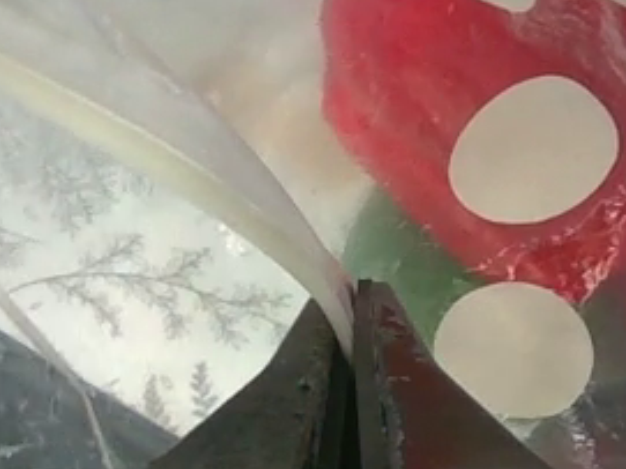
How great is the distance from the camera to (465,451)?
8.6 centimetres

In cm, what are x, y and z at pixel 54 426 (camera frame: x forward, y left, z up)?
(37.4, 9.4, -7.0)

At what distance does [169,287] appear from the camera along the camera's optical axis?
35.6cm

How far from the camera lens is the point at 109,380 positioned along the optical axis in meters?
0.37

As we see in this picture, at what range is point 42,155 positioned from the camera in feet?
1.20

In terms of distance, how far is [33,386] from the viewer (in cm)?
37.6

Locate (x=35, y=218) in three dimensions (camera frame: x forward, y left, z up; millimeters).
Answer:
(370, 101, 6)

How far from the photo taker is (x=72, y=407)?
372 mm

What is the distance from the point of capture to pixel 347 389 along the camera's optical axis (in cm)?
10.5

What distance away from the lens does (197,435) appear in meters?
0.09

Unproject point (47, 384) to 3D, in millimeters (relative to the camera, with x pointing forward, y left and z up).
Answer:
(374, 97, -55)

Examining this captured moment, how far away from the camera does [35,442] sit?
37.7 cm

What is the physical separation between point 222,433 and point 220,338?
0.859ft
